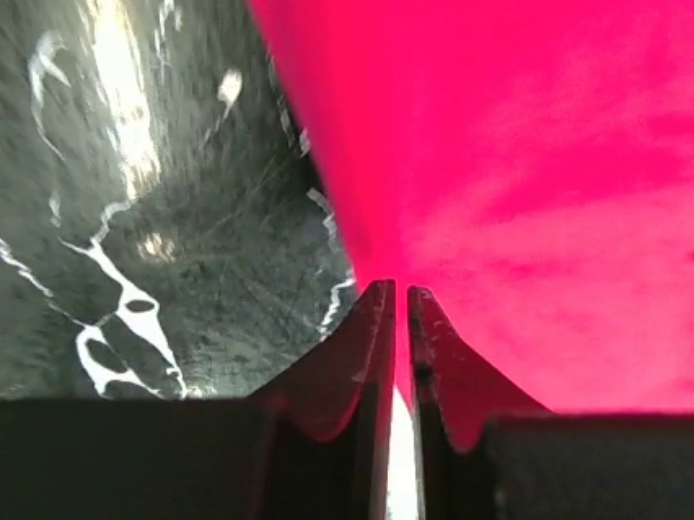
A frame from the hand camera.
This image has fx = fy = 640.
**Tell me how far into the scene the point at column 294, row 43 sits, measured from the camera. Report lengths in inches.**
Roughly 5.6 inches.

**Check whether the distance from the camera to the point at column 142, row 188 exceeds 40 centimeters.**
No.

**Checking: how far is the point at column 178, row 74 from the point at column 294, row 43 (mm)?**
Roughly 27 millimeters in a straight line.

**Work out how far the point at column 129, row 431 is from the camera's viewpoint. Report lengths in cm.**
I'd estimate 3.6 centimeters.

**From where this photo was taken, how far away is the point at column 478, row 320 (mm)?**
About 189 millimeters from the camera.

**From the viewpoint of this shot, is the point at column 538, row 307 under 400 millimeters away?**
Yes.

